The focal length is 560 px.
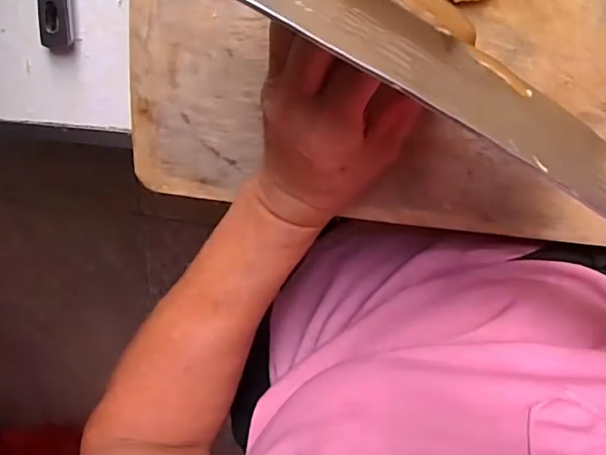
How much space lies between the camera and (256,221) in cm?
29.5

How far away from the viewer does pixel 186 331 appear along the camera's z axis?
305 millimetres

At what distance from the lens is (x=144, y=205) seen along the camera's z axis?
4.356 ft

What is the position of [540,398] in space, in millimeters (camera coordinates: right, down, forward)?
(96, 72, 209)

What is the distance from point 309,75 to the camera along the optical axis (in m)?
0.230

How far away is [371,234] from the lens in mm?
421

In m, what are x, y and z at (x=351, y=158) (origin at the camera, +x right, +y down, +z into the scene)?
(0.022, -0.031, 0.250)

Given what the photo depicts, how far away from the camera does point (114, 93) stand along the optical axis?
339 millimetres

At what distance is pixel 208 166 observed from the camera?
335 millimetres

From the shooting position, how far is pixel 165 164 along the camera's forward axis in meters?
0.337

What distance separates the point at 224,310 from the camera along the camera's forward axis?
0.302 metres

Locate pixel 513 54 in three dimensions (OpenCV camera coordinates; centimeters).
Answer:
(11.0, -9.2, 27.2)
